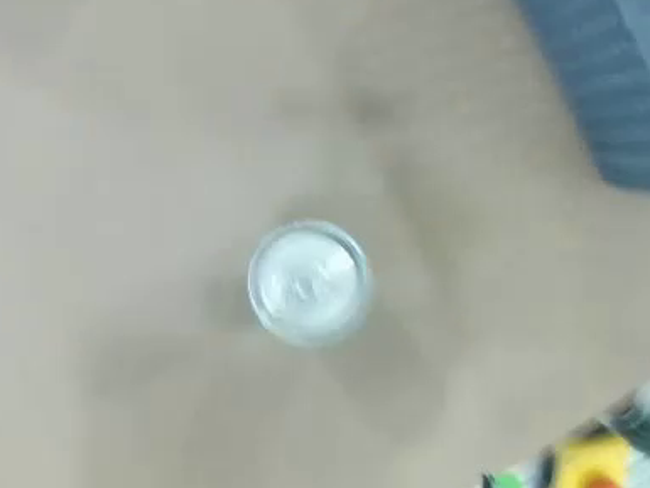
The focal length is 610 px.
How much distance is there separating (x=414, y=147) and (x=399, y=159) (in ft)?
0.04

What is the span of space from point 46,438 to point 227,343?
0.514 ft

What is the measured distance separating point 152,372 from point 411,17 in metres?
0.30

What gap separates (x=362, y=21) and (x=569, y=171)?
0.18 metres

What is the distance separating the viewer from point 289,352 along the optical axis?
411mm

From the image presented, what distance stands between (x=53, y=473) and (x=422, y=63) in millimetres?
398

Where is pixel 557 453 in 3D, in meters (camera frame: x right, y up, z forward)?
(0.230, -0.197, 0.540)

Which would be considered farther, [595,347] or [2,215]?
[595,347]

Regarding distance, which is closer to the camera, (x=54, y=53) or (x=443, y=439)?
(x=54, y=53)

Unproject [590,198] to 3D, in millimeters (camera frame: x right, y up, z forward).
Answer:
(193, 38, 420)

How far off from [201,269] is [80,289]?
3.41 inches

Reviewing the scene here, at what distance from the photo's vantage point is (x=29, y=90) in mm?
381

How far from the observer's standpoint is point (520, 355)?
426 millimetres

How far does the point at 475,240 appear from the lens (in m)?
0.41

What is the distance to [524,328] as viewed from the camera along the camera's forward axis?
0.42 metres

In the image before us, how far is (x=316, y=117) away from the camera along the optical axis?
39.9cm

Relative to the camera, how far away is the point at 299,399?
0.41 m

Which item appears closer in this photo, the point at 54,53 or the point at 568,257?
the point at 54,53

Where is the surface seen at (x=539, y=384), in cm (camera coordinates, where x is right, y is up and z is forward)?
(16.2, -10.1, 42.9)

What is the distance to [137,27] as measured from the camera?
385 mm

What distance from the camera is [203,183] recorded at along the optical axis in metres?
0.40
